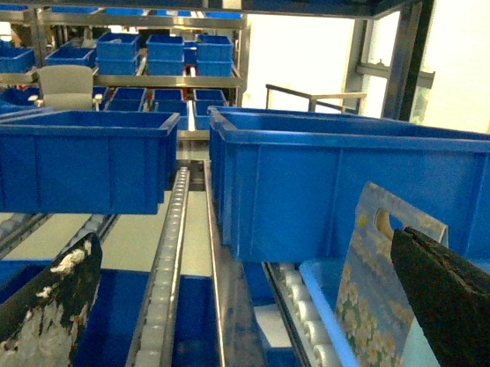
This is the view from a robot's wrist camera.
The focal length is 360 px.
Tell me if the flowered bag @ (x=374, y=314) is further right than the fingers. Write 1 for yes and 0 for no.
1
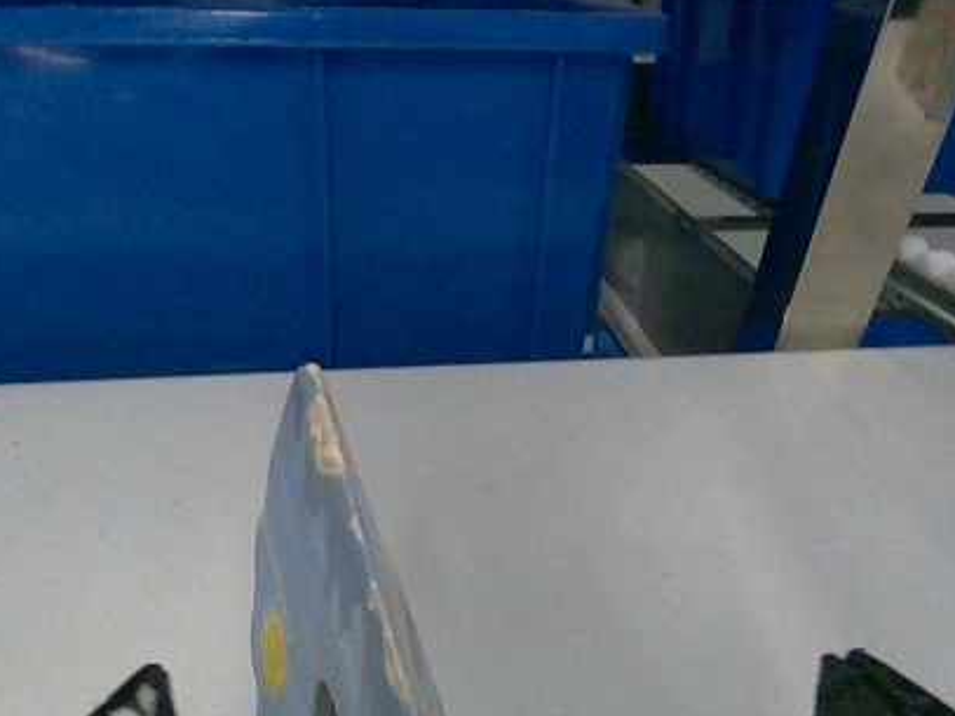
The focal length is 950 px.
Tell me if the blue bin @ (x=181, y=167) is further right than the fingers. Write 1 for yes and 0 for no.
0
